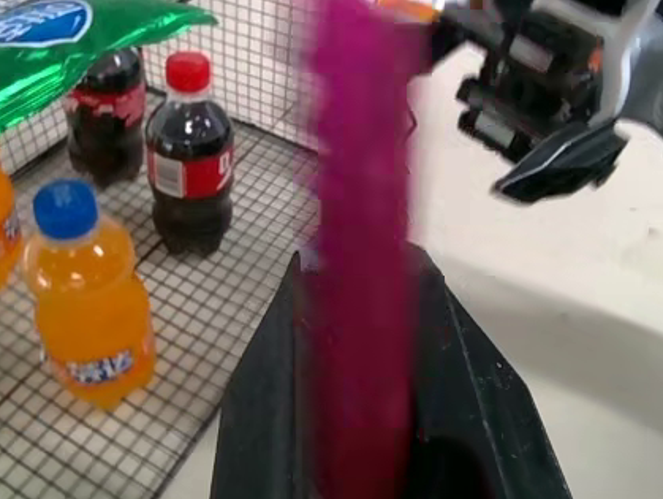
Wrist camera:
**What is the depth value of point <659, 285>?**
Around 20.0 inches.

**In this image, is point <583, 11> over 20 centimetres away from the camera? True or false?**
true

